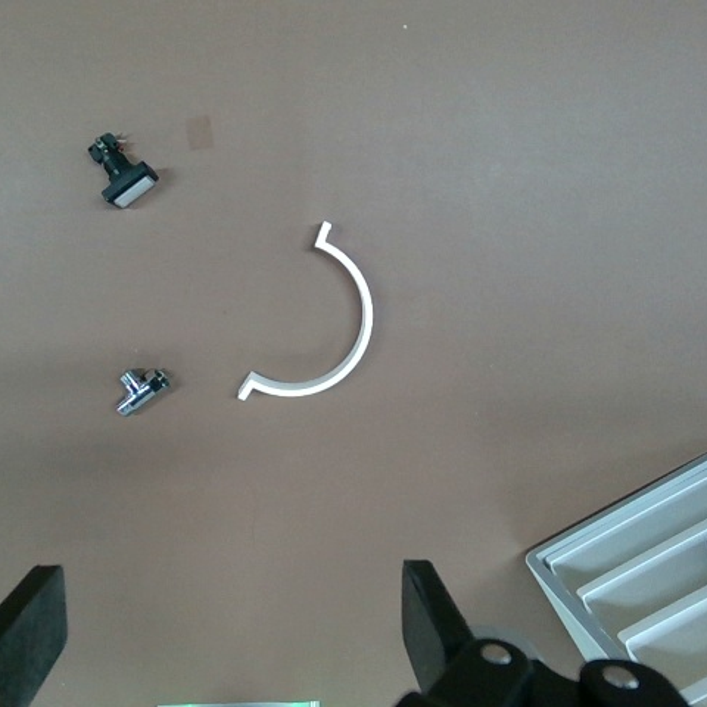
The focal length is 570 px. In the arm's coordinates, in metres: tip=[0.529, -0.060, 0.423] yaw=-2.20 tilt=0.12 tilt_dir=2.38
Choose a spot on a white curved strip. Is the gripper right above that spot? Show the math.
White curved strip: at (257, 382)
Where the gripper would land: (268, 335)
Gap right in the image ≈ -0.012 m
Gap up in the image ≈ -0.046 m
Image right, in the arm's axes = (cos(yaw), sin(yaw)) = (cos(-2.20), sin(-2.20)) = (-0.589, -0.808)
Image up, in the arm's axes = (-sin(yaw), cos(yaw)) = (0.808, -0.589)
Move = gap right · image right + gap up · image up = -0.012 · (-0.589, -0.808) + (-0.046) · (0.808, -0.589) = (-0.030, 0.037) m
New position = tip + move = (0.529, -0.060) + (-0.030, 0.037) = (0.499, -0.023) m
Length of the move = √((-0.030)² + 0.037²) = 0.048 m
Lined up (within 0.02 m)? 0.048 ≥ 0.02, so no
